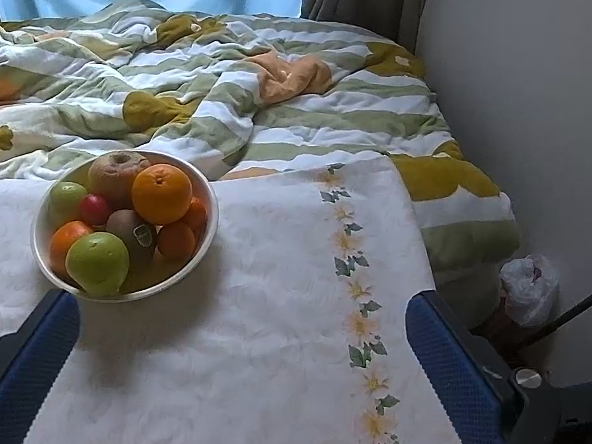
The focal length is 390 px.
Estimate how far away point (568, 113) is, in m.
0.586
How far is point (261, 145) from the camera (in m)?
0.813
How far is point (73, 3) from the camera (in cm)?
141.9
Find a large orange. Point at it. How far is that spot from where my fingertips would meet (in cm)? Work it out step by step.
Where the fingertips would meet: at (243, 291), depth: about 12.9 cm
Large orange: at (162, 189), depth: about 36.1 cm
Forward = object depth - fingertip depth = 36.1 - 12.9 = 23.2 cm
Right of the fingertips: about -7.3 cm
Down from the fingertips: about -3.1 cm
Distance = sqrt(forward^2 + right^2 + down^2) = sqrt(23.2^2 + (-7.3)^2 + (-3.1)^2) = 24.5 cm
